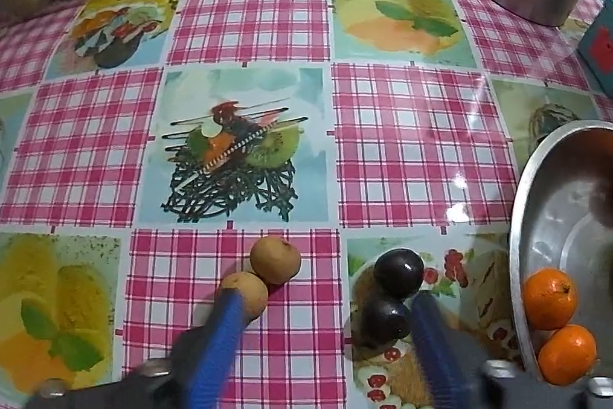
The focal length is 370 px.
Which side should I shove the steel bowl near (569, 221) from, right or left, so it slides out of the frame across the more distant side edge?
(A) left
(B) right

B

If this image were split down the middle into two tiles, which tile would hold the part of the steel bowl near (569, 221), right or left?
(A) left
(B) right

B

